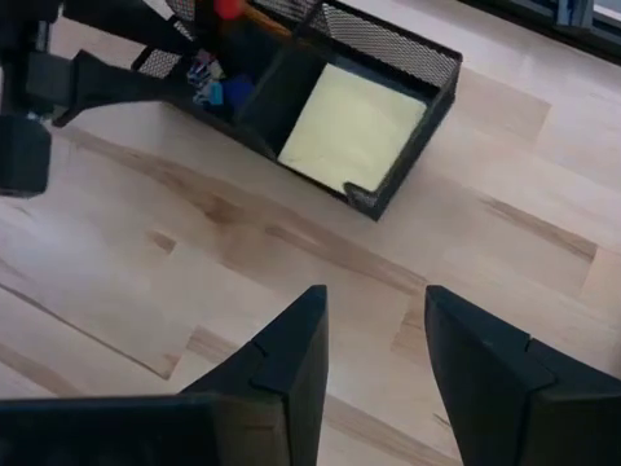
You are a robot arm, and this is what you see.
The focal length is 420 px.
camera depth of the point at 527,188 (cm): 30
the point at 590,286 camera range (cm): 28
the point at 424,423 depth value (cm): 28
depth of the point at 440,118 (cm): 29
